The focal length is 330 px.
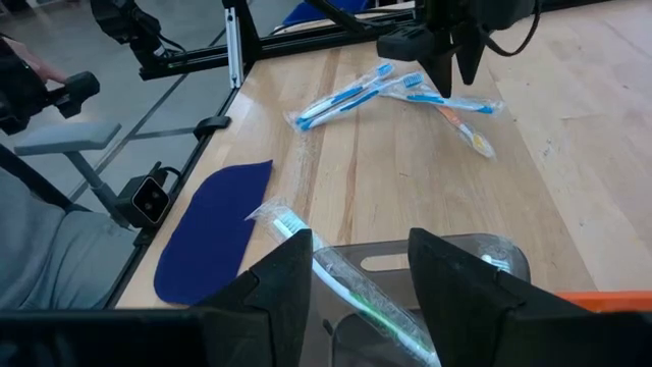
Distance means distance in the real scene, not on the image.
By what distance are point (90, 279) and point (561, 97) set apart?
87.8 cm

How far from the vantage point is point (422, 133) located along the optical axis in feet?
1.334

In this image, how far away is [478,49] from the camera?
37.6 cm

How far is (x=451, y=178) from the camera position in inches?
13.57

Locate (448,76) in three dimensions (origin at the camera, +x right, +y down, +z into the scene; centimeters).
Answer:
(13.8, -12.3, 37.4)

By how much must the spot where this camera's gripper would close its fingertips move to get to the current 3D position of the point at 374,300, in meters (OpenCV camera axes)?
(0.018, 0.052, 0.092)

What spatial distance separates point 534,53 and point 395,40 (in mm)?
284

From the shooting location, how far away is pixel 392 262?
0.728 feet

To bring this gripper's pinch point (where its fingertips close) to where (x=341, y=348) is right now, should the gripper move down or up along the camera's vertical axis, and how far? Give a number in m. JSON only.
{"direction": "down", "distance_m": 0.105}

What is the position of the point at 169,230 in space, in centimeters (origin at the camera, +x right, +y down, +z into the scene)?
(-18.2, 5.3, 37.8)

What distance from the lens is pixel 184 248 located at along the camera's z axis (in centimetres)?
35.5

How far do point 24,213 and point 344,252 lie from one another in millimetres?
791

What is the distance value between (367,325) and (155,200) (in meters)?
0.280

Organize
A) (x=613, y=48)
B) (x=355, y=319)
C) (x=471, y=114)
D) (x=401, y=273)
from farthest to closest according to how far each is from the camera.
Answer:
(x=613, y=48) > (x=471, y=114) > (x=355, y=319) > (x=401, y=273)

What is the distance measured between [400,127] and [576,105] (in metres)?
0.202

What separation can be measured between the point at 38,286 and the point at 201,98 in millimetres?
2078

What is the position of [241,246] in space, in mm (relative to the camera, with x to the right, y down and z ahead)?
(-88, 63, 340)

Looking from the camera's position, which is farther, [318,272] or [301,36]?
[301,36]

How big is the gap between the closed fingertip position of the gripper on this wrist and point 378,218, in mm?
224

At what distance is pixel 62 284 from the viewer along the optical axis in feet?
2.213

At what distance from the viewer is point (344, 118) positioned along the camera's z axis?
0.465 meters

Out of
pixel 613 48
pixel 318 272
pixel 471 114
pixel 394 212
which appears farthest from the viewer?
pixel 613 48

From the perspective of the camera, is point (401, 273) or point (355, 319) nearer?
point (401, 273)

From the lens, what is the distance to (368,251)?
0.719 ft

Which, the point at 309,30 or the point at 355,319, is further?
the point at 309,30

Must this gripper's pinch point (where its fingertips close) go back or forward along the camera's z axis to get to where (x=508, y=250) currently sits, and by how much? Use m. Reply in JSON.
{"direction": "forward", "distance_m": 0.082}

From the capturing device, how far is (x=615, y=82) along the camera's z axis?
39.6cm
